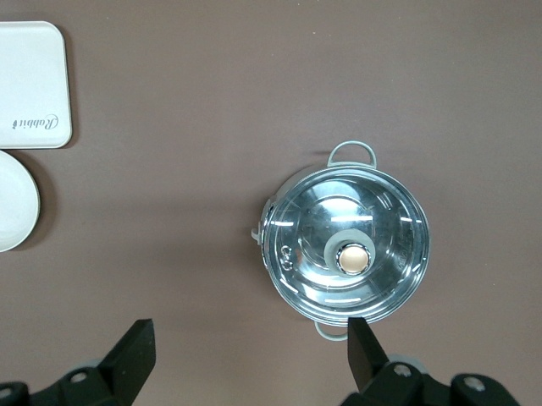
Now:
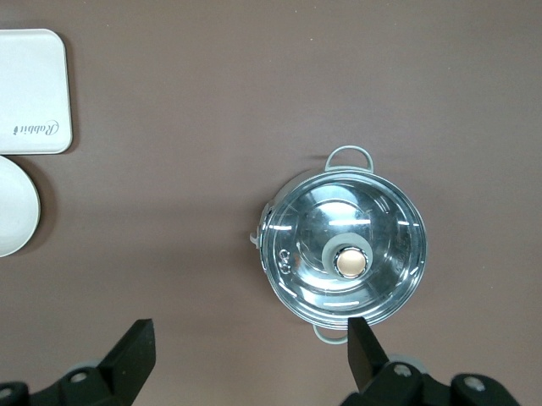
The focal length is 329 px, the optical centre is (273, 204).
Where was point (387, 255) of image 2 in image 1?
[389, 251]
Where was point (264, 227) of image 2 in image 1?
[266, 223]
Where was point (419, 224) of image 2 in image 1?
[422, 221]
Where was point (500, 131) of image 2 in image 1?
[504, 127]
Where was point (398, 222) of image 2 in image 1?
[401, 219]
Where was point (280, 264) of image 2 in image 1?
[282, 260]
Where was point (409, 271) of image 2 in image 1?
[411, 268]
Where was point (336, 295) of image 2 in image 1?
[338, 292]
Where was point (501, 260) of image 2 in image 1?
[504, 257]
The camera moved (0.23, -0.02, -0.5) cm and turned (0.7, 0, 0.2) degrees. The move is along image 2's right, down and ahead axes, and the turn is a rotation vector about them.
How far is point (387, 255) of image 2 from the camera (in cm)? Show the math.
Same point in image 1: (389, 251)
Lens distortion: small
Corrected for the turn = (389, 251) rotated by (-0.7, 0, -0.2) degrees = (389, 255)
Parallax in x = 389 - 387 = 2 px, too small to triangulate
Depth ≈ 56.5 cm
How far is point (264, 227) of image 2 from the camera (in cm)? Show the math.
Same point in image 1: (266, 223)
Lens distortion: small
Corrected for the turn = (266, 223) rotated by (-0.7, 0, -0.2) degrees = (266, 227)
Parallax in x = 266 - 264 = 2 px, too small to triangulate
Depth ≈ 49.6 cm
